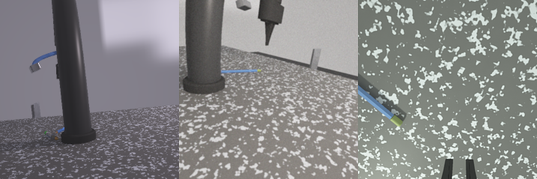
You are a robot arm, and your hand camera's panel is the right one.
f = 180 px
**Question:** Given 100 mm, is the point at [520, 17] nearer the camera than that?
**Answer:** No.

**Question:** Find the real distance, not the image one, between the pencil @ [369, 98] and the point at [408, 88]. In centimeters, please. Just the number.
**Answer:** 4.5

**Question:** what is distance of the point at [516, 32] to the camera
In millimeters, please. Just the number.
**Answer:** 178

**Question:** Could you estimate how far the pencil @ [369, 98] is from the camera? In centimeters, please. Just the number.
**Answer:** 21.1

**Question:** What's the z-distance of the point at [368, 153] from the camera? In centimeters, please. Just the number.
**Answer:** 24.6

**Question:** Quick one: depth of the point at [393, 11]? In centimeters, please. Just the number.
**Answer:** 18.4

